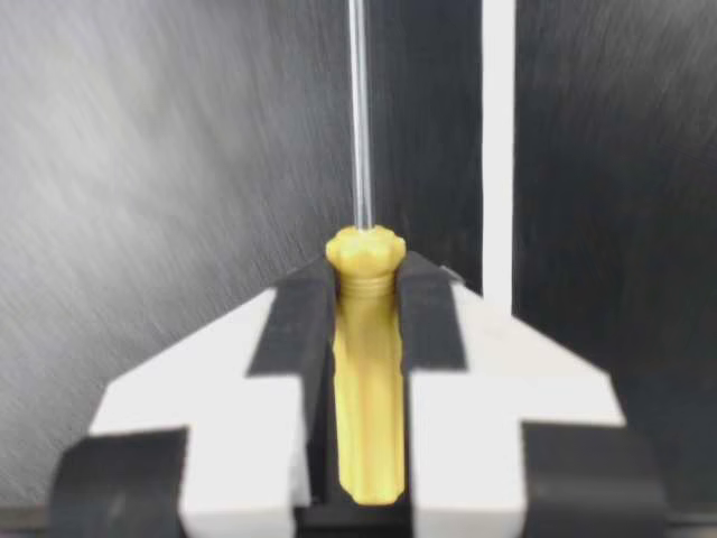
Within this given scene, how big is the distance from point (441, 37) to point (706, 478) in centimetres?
15.7

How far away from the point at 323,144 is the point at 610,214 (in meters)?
0.090

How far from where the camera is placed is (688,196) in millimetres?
214

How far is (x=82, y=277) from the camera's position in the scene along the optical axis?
22.7 cm

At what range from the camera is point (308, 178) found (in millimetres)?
219

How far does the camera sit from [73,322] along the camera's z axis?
0.229m

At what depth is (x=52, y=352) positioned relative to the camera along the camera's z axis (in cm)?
23.0

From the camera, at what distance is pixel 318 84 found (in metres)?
0.215

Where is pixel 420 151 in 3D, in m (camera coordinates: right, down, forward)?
(0.020, -0.039, 0.216)

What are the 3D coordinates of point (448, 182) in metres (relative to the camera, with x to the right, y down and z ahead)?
(0.028, -0.030, 0.217)

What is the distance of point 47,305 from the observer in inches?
9.01

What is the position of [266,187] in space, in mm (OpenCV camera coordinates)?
(-27, -28, 220)

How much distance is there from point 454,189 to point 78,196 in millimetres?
117

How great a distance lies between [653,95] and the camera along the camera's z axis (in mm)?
210

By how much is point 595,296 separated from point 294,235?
9.5cm

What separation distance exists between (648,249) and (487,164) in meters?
0.055

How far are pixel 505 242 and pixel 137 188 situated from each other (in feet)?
0.378

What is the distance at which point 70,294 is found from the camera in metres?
0.228
